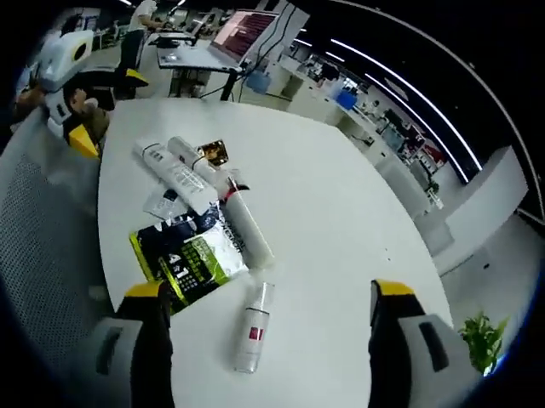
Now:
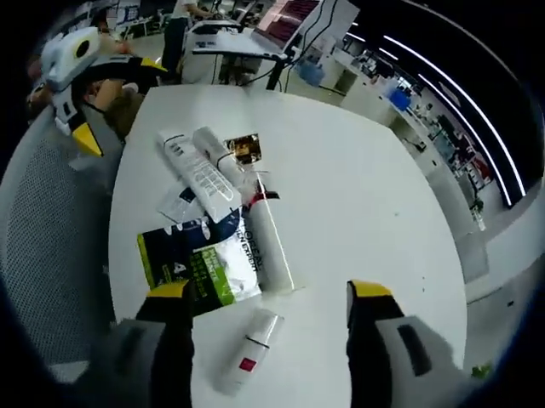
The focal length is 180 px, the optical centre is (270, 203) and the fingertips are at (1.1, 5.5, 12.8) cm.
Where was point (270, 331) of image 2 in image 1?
[266, 298]
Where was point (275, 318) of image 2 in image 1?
[267, 286]
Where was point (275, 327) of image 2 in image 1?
[269, 294]
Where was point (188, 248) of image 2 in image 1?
[179, 240]
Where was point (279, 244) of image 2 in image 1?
[257, 228]
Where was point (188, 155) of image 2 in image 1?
[167, 159]
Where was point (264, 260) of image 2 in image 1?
[246, 242]
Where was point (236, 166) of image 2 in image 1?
[209, 167]
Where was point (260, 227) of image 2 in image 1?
[237, 216]
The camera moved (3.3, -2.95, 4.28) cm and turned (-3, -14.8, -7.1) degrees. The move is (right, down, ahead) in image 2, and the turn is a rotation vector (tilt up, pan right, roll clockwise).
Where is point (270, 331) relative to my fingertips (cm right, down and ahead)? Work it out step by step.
Match in image 1: (266, 298)
Lens distortion: too large to triangulate
Estimated depth: about 15.6 cm
Right of the camera: about 0.0 cm
Down from the camera: about 13.6 cm
Offset = (right, down, depth) - fingertips = (0.0, 13.6, 15.6) - (1.1, 5.5, 12.8) = (-1.1, 8.1, 2.8) cm
Between the fingers? no
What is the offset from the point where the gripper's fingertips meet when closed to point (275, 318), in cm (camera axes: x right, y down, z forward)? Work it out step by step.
Match in image 1: (267, 286)
Lens distortion: too large to triangulate
Estimated depth: about 16.6 cm
Right of the camera: about 0.5 cm
Down from the camera: about 12.5 cm
Offset = (right, down, depth) - fingertips = (0.5, 12.5, 16.6) - (1.1, 5.5, 12.8) = (-0.6, 7.0, 3.8) cm
Between the fingers? no
